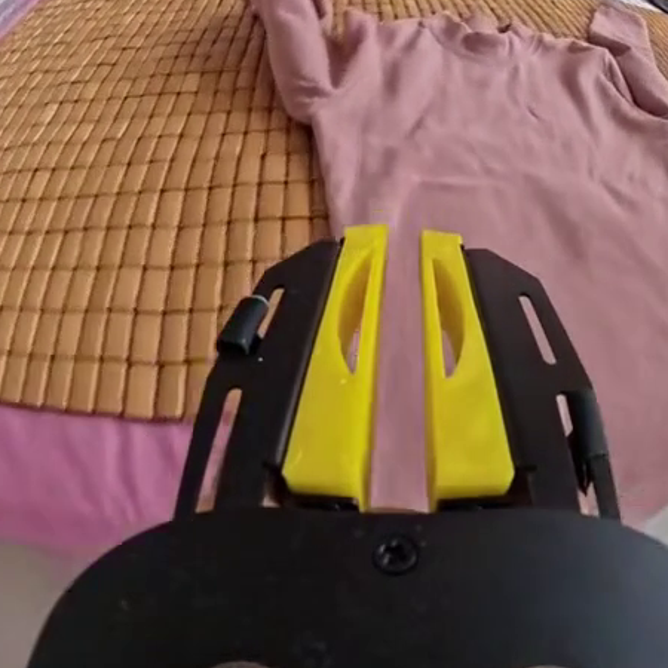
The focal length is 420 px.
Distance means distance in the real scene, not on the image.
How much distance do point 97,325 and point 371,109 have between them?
0.313 meters

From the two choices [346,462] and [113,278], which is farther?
[113,278]

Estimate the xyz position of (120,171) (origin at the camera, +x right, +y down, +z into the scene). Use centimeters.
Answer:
(-20.9, -14.0, 35.5)

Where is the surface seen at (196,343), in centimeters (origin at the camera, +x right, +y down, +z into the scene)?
(-9.6, 0.9, 29.3)

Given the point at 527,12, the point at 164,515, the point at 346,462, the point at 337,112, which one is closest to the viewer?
the point at 346,462

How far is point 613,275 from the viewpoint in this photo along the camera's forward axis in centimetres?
31.2

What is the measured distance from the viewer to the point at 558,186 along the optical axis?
348 millimetres

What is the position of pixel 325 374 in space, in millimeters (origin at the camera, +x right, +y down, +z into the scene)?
(-2, 8, 84)

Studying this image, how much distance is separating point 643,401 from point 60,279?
472 mm

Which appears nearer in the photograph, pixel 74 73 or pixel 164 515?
pixel 164 515

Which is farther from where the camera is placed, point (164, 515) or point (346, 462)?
point (164, 515)

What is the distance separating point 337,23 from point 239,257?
1.289 ft

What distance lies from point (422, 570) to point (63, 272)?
1.189 feet

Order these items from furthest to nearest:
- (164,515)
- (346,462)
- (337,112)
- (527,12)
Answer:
1. (527,12)
2. (337,112)
3. (164,515)
4. (346,462)

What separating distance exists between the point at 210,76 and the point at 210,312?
300mm

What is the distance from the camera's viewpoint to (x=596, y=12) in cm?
52.7

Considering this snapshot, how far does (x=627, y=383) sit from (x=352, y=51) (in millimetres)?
433

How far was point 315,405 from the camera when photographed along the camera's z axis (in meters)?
0.080

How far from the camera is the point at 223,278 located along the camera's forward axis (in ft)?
1.026

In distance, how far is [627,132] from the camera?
1.221 ft

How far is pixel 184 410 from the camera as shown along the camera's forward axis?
277mm

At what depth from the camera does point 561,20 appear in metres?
0.507

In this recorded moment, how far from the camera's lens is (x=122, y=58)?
43.3cm
